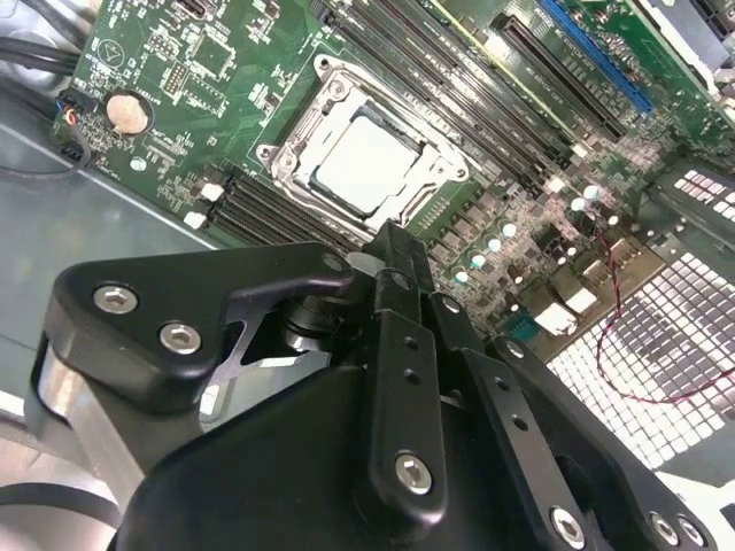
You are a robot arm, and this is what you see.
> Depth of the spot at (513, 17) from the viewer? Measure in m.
0.211 m.
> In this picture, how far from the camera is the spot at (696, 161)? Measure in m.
Its depth is about 0.249 m.
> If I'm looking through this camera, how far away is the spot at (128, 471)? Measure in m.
Looks like 0.063 m.
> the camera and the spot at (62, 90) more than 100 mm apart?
yes
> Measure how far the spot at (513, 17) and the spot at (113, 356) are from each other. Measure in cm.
I'd say 22.3 cm.
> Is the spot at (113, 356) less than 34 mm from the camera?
no
